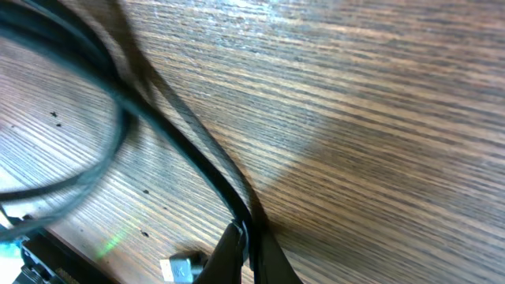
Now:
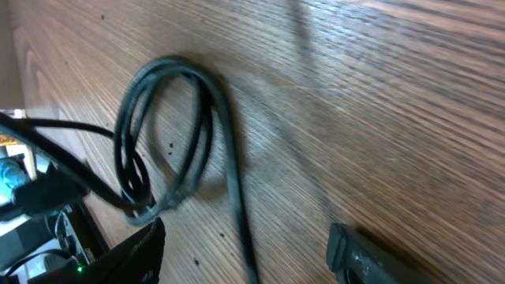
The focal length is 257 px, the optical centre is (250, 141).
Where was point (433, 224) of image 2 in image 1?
[321, 42]
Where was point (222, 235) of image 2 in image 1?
[146, 192]
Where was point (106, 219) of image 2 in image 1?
[64, 232]
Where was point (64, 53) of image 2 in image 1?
out of view
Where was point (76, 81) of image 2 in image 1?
out of view
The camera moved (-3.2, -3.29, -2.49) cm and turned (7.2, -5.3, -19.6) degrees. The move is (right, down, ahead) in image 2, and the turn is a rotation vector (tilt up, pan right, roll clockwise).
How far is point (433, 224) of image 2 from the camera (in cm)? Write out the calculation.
Same point in image 1: (321, 42)
Lens distortion: small
Without the rotation = (321, 42) rotated by (-7.2, 5.3, 19.6) degrees = (368, 107)
Parallax in y = 107 − 224 = -117 px
Pixels from centre = 107 − 141 = -34 px
Depth = (focal length × move down − pixels from centre × move ahead) ÷ parallax = (257 × (-3.29) − (-34) × (-2.49)) ÷ (-117) = (-845.53 − 84.66) ÷ (-117) = -930.19 ÷ (-117) = 8.0 cm
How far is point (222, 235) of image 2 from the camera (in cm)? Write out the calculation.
Same point in image 1: (146, 192)
Lens distortion: small
Without the rotation = (146, 192) rotated by (-7.2, 5.3, 19.6) degrees = (154, 189)
Parallax in x = 154 − 222 = -68 px
Pixels from centre = 154 − 250 = -96 px
Depth = (focal length × move right − pixels from centre × move ahead) ÷ parallax = (257 × (-3.2) − (-96) × (-2.49)) ÷ (-68) = (-822.4 − 239.04) ÷ (-68) = -1061.44 ÷ (-68) = 15.6 cm
